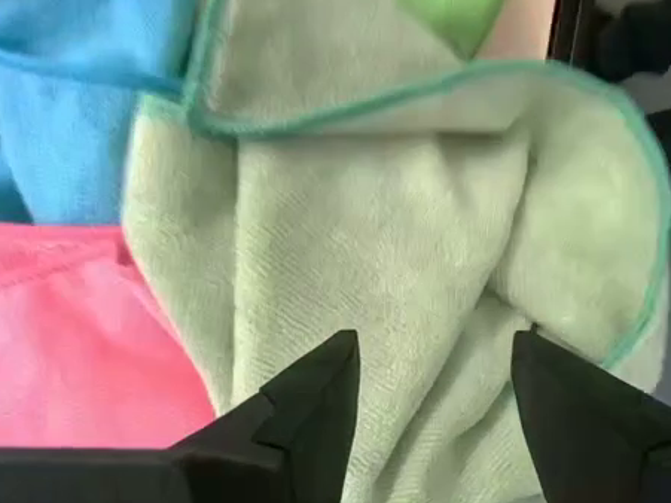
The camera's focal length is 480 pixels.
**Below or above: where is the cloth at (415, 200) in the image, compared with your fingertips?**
In the image, the cloth at (415, 200) is above the fingertips.

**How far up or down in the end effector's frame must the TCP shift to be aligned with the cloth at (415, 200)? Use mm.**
In the gripper frame, the vertical correction needed to align with the cloth at (415, 200) is 20 millimeters up.

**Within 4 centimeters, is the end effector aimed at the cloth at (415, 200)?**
Yes.

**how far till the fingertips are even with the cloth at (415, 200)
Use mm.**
The gripper's remaining advance to be level with the cloth at (415, 200) is 75 millimeters.

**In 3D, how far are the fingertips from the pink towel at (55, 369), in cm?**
The pink towel at (55, 369) sits 13.9 centimeters from the gripper's fingertips.

